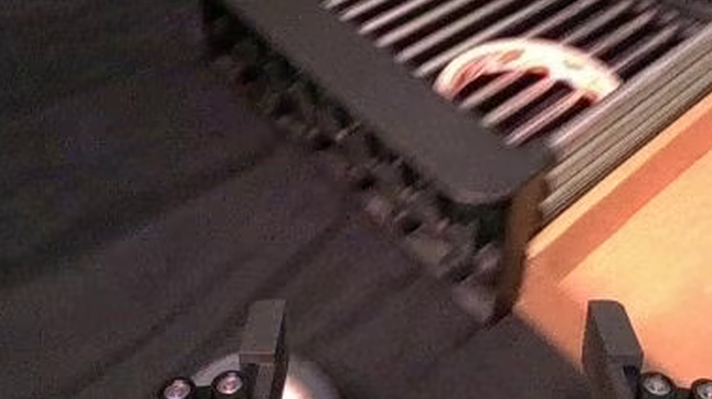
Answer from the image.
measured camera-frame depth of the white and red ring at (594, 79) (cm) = 37.2
